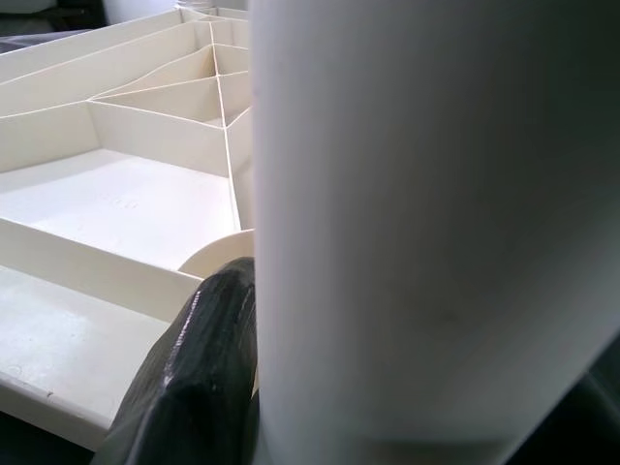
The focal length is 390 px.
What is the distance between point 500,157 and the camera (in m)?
0.04

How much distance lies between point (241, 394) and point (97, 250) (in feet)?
0.33

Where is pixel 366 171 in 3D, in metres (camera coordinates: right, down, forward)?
(0.007, -0.007, 0.045)

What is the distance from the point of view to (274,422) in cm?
6.1

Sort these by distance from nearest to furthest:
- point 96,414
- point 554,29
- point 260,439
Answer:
point 554,29 → point 260,439 → point 96,414

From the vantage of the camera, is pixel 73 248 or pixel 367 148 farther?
pixel 73 248

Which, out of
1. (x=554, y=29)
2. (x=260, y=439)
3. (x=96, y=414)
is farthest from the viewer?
(x=96, y=414)

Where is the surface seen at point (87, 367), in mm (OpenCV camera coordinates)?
(-70, 44, 124)

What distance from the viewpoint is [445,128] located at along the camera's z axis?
41 mm

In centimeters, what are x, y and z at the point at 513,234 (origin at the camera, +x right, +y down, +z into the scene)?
(2.4, 0.1, 4.6)

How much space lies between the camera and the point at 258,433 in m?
0.06

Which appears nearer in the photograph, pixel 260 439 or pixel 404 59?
pixel 404 59

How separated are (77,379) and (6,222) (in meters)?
0.07

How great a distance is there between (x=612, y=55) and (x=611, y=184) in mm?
14

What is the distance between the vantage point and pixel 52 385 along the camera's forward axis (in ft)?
0.39

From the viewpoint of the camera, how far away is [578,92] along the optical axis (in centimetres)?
3.9

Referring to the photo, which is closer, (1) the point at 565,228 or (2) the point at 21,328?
(1) the point at 565,228

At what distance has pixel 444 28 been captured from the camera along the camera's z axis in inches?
1.48

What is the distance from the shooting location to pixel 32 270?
6.17 inches

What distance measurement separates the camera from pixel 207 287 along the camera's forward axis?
7.2 centimetres

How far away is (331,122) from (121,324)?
12.5cm

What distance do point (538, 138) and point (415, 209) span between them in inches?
0.58
